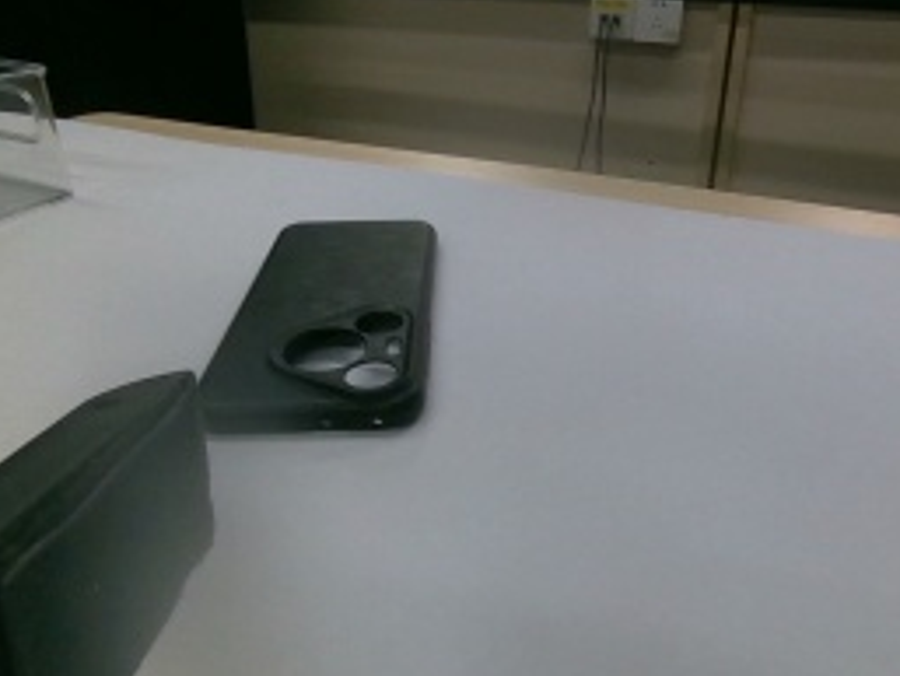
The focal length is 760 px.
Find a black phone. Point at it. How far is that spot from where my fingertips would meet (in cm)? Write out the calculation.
Where the fingertips would meet: pixel (567, 390), depth ≈ 11.2 cm
Black phone: pixel (323, 323), depth ≈ 28.6 cm
Ahead = object depth − fingertip depth = 28.6 − 11.2 = 17.4 cm
Right of the fingertips ≈ -7.8 cm
Down from the fingertips ≈ -1.5 cm
Total distance = √(ahead² + right² + down²) = √(17.4² + (-7.8)² + (-1.5)²) = 19.1 cm
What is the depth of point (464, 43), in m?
1.554
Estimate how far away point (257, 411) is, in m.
0.245
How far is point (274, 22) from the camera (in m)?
1.675
